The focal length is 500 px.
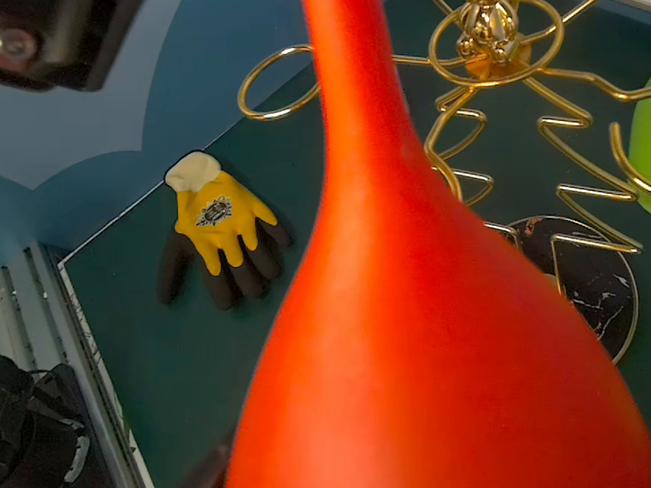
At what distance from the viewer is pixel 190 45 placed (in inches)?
29.14

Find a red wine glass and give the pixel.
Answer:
[423,361]

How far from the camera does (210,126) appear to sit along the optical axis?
0.82m

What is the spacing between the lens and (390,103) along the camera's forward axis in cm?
7.1

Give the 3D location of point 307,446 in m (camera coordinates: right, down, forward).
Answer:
(-0.001, 0.023, 0.071)

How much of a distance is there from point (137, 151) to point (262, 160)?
0.667 feet

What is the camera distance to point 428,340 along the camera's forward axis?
2.67 inches

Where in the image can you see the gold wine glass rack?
(488,52)

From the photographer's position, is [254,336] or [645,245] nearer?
[645,245]

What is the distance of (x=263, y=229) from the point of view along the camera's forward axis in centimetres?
62.4

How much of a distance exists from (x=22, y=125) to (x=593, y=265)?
685 millimetres

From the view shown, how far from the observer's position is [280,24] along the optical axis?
0.78m

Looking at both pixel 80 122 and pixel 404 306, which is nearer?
pixel 404 306

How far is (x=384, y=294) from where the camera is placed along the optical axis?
0.232 ft

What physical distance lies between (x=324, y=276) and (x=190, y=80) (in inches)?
29.78

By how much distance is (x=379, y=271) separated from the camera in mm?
72

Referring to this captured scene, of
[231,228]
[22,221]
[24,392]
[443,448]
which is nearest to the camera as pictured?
[443,448]

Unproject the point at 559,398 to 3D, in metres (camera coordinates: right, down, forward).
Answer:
(0.032, 0.020, 0.067)
